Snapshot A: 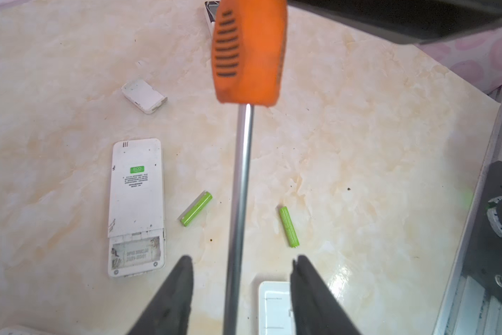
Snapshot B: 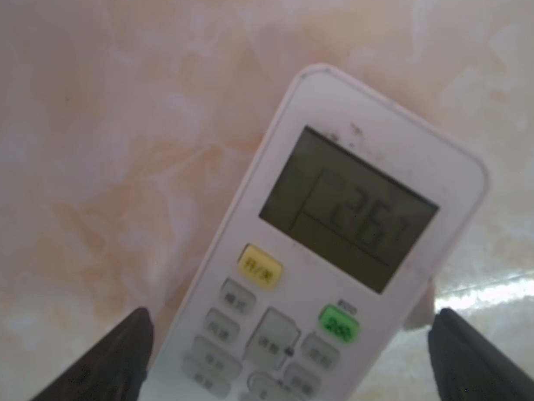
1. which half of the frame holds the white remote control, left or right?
right
